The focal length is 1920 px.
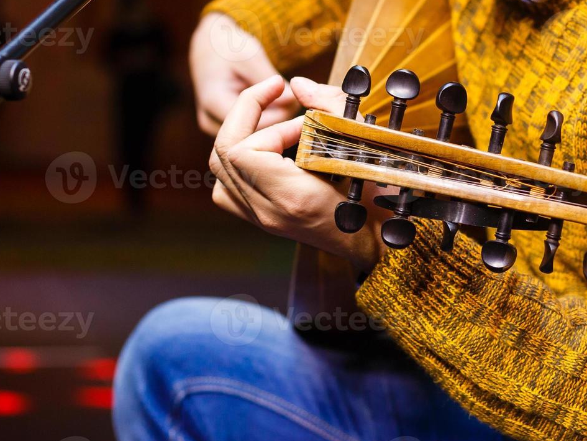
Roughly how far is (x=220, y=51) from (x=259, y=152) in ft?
4.07

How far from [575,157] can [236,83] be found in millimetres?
989

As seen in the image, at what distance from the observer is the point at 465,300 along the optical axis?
186 centimetres

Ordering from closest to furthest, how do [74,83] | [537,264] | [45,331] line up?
[537,264]
[45,331]
[74,83]

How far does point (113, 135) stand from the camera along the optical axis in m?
15.4

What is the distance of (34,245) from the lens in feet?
31.7

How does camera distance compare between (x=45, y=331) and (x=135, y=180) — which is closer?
(x=45, y=331)

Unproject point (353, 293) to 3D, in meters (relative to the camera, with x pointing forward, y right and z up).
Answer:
(2.37, 0.07, -0.09)

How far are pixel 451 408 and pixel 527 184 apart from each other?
648 millimetres

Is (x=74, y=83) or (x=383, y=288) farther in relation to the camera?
(x=74, y=83)

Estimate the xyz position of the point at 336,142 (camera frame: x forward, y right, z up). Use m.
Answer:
(1.74, 0.04, 0.07)

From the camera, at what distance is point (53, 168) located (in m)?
16.2

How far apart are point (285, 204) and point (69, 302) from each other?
544 centimetres

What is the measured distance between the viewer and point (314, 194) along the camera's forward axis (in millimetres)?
1751

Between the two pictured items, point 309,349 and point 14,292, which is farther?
point 14,292

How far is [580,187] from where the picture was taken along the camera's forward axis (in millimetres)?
1681

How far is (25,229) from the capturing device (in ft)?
35.0

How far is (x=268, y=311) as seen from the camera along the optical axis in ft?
9.22

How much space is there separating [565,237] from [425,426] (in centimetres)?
30

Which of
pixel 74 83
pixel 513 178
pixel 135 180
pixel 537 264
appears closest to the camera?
pixel 513 178

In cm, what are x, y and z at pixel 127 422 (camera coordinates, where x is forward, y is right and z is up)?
(262, -23, -28)

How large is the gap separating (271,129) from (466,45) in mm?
793

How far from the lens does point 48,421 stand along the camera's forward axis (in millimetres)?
4865
